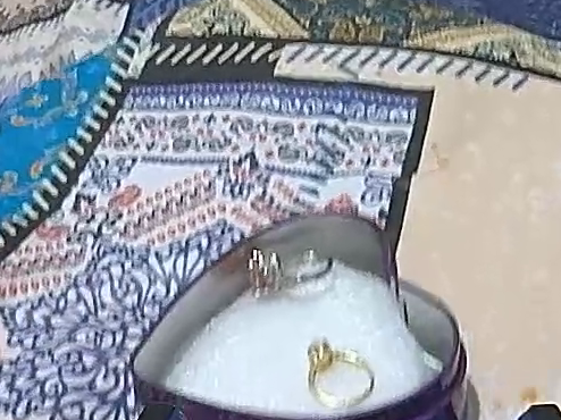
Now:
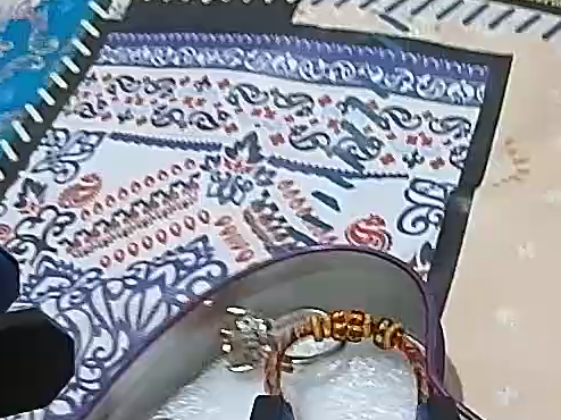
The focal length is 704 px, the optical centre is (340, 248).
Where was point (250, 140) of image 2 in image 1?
[249, 156]
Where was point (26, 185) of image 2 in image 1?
[78, 197]
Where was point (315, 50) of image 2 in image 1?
[291, 93]
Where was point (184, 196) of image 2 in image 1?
[205, 195]
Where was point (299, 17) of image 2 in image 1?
[278, 71]
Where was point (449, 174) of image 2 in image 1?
[393, 169]
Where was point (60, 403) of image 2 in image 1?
[131, 329]
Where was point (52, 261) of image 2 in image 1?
[110, 244]
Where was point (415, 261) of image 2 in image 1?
[376, 219]
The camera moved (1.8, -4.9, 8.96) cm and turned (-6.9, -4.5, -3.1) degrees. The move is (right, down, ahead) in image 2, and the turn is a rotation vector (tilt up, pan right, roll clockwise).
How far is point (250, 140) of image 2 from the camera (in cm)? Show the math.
In image 1: (249, 156)
Lens distortion: small
With the camera's turn undone = (249, 156) rotated by (6.9, 4.5, 3.1) degrees = (311, 65)
Disparity in y = 65 − 140 = -75 px
Pixels from centre = 65 − 248 = -183 px
Depth = (focal length × move down − pixels from centre × move ahead) / disparity = (704 × (-4.9) − (-183) × 8.96) / (-75) = (-3449.6 − (-1639.68)) / (-75) = -1809.92 / (-75) = 24.1 cm
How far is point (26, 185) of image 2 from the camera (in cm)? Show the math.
In image 1: (78, 197)
Lens distortion: too large to triangulate
Estimated depth ≈ 24.8 cm
